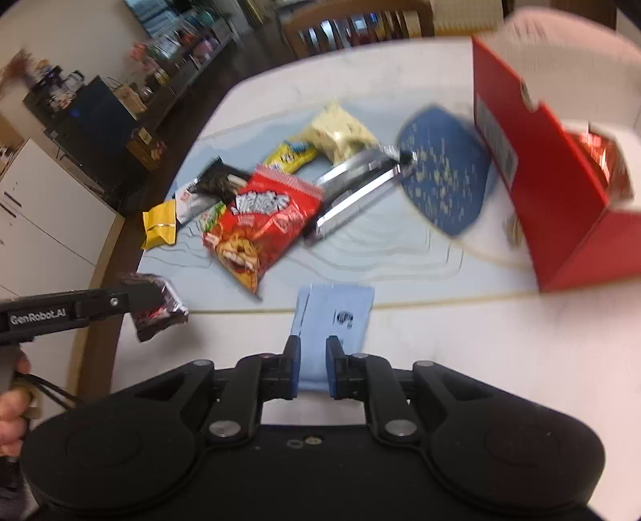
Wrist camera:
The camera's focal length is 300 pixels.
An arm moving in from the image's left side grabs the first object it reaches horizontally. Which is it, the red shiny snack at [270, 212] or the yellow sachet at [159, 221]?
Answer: the yellow sachet
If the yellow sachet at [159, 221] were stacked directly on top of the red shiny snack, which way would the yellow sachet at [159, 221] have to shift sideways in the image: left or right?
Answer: right
